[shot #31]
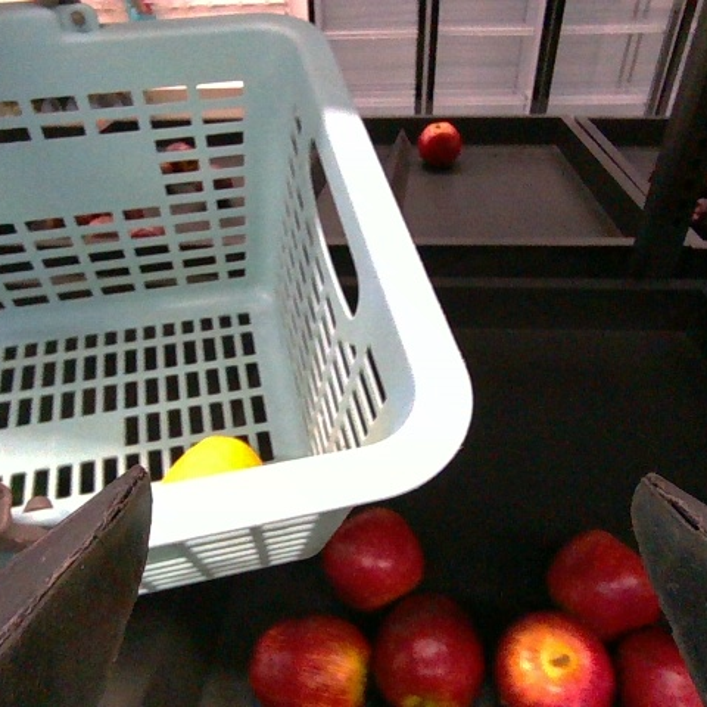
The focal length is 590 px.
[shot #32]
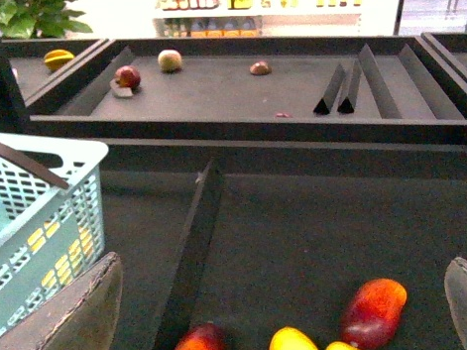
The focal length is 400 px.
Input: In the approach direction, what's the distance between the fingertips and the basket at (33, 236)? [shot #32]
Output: 11.1 inches.
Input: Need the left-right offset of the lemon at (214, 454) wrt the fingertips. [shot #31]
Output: 3.1 inches left.
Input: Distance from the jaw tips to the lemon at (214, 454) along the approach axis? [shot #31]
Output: 6.9 inches.
